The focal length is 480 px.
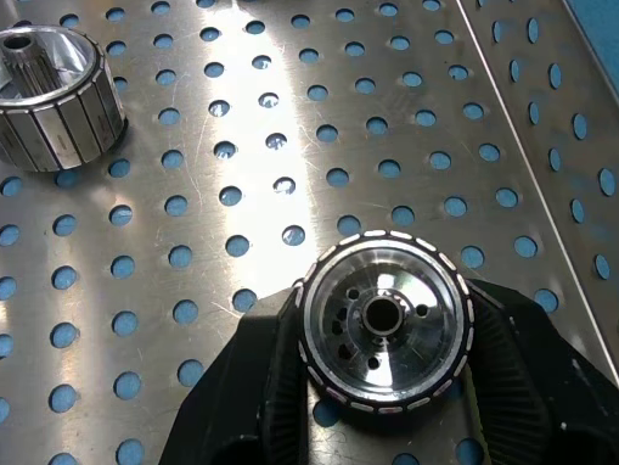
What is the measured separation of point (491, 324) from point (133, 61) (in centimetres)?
12.7

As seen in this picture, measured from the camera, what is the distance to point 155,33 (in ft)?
0.498

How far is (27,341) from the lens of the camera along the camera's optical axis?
0.379ft

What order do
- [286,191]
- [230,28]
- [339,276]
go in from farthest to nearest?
[230,28]
[286,191]
[339,276]

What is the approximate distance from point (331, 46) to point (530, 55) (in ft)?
0.190

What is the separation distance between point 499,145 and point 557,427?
0.293ft

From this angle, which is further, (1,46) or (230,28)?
(230,28)

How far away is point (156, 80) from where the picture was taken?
0.474 ft

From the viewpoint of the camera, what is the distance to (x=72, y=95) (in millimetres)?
115

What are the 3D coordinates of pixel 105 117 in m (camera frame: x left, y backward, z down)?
(0.053, -0.126, -0.030)

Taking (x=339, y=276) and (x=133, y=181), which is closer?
(x=339, y=276)

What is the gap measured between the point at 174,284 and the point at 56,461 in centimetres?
4.5

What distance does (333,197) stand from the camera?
126 mm

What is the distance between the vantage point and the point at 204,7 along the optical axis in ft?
0.513

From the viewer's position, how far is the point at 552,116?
0.394 feet

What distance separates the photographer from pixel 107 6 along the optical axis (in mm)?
157

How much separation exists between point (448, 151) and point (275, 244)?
0.179ft

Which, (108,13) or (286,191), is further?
(108,13)

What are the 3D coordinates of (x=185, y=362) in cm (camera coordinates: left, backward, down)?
(2.9, -11.1, 3.0)

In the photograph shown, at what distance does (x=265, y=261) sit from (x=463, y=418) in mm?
58

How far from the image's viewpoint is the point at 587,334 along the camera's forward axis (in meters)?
0.110

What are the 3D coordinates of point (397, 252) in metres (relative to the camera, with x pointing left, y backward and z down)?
(-0.019, -0.105, 0.005)

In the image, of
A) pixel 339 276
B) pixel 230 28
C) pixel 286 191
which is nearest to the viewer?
pixel 339 276
